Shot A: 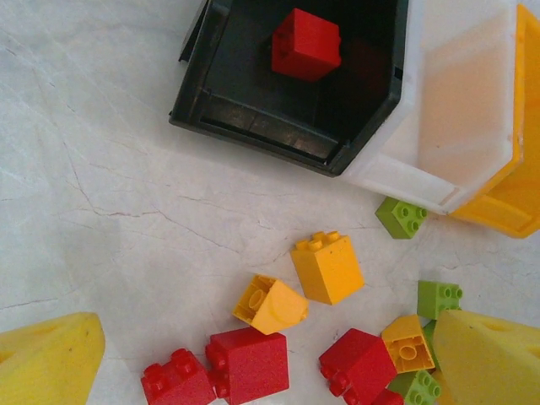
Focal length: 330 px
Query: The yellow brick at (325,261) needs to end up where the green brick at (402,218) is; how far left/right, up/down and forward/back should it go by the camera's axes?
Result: right 7.4 cm / up 2.5 cm / forward 5.4 cm
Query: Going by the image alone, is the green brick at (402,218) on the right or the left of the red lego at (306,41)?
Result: right
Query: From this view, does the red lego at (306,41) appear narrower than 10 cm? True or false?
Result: true
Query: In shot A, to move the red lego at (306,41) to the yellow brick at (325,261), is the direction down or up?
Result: down
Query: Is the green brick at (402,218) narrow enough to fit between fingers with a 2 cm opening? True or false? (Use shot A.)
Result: false
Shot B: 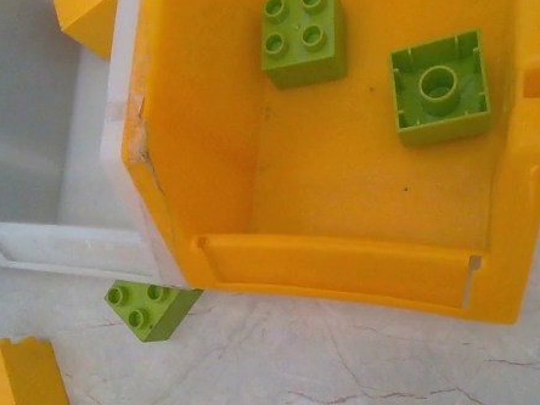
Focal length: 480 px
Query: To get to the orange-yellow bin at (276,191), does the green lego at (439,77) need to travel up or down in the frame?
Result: down
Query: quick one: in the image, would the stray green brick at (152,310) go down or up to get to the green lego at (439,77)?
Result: up
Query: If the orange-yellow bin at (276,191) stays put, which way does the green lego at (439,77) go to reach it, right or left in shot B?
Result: left
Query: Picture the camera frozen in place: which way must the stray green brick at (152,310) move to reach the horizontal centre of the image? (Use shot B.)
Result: right
